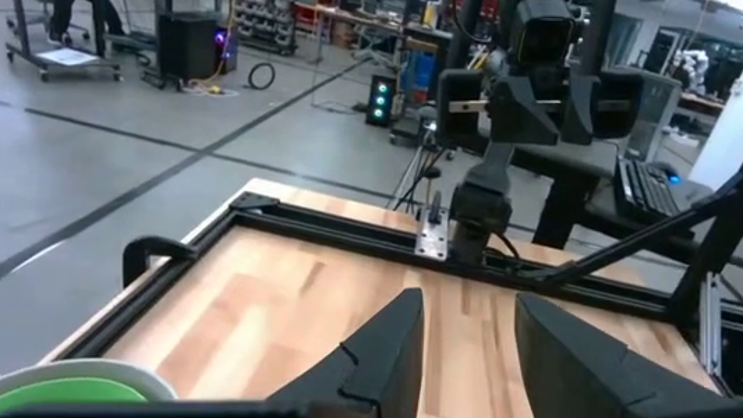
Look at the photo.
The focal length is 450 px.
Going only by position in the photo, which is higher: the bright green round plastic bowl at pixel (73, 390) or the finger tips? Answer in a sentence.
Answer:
In the photo, the finger tips appear higher than the bright green round plastic bowl at pixel (73, 390).
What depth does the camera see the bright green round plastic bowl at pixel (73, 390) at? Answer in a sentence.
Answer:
In camera coordinates, the bright green round plastic bowl has a depth of 32.4 cm.
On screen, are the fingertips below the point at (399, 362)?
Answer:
No.
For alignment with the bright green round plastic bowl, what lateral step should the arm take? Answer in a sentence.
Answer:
The left-right offset of the bright green round plastic bowl with respect to the end effector is 26.9 cm to the left.
